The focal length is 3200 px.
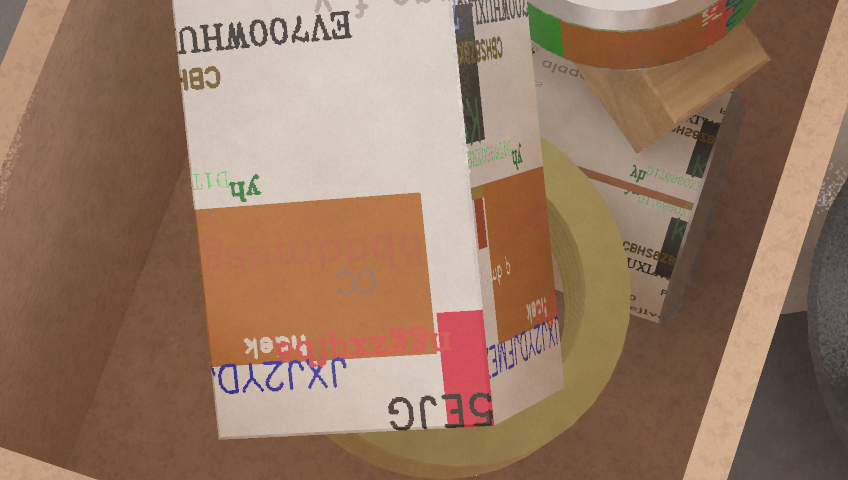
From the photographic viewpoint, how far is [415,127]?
796 mm

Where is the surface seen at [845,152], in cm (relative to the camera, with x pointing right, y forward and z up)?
(13.4, 101.5, 2.8)

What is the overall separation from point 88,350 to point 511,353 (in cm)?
18.5

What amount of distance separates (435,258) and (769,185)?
23.6 centimetres

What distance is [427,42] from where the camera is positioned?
792mm

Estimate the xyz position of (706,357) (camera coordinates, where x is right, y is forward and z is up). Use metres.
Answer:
(0.087, 0.989, -0.036)

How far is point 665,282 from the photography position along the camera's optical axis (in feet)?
3.081

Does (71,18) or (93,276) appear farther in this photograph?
(93,276)

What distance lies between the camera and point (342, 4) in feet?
2.619

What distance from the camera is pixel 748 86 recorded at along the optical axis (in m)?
1.019

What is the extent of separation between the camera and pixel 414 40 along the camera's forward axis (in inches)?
31.23

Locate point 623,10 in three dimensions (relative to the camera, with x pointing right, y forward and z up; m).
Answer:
(0.054, 0.862, 0.062)

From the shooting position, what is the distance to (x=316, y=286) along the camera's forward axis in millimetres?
809

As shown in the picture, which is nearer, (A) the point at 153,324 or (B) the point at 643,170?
(B) the point at 643,170

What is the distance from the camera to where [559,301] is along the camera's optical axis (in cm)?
99.5

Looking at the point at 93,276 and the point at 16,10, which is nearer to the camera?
the point at 93,276

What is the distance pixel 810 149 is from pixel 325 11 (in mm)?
126

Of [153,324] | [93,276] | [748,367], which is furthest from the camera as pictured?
[153,324]

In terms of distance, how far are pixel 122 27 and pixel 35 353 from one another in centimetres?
9.5

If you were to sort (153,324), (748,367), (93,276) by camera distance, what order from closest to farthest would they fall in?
(748,367)
(93,276)
(153,324)

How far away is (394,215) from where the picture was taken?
80.0cm

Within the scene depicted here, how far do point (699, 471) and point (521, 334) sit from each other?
0.086 metres

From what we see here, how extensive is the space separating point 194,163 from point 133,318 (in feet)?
0.607
